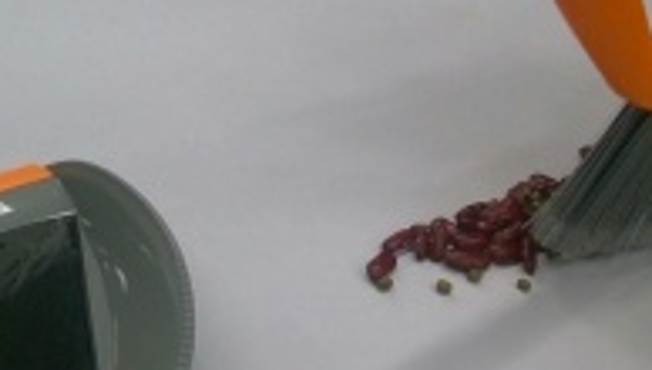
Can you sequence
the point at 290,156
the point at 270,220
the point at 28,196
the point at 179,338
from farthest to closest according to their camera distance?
the point at 290,156 → the point at 270,220 → the point at 28,196 → the point at 179,338

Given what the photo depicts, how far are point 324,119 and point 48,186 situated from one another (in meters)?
0.126

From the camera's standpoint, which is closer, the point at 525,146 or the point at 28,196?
the point at 28,196

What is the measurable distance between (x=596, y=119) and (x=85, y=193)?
25.8 cm

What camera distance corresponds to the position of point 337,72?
37.3cm

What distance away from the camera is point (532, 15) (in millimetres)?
484

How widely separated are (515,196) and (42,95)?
0.659ft

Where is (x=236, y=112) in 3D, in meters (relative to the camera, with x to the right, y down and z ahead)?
(-0.038, -0.031, 0.325)

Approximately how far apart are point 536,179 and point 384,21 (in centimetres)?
16.0

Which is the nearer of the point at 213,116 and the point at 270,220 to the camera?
the point at 270,220

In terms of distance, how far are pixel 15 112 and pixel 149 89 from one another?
5.7 cm

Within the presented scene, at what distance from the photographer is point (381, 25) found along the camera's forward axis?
0.429 metres

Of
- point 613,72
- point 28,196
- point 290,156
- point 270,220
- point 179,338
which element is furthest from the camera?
point 290,156

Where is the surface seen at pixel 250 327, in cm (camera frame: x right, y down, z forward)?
(-2.3, 4.4, 22.4)

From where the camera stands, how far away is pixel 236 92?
340 millimetres

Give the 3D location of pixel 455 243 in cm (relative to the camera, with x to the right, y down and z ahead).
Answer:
(4.9, 2.2, 27.0)

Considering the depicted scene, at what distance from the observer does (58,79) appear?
32.4cm

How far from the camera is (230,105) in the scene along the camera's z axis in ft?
1.076

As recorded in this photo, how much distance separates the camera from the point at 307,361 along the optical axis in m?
0.216

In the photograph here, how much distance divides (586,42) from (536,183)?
103mm

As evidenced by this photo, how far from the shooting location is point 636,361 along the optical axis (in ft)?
0.773

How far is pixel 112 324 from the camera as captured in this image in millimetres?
210

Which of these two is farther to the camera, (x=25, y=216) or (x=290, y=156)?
(x=290, y=156)
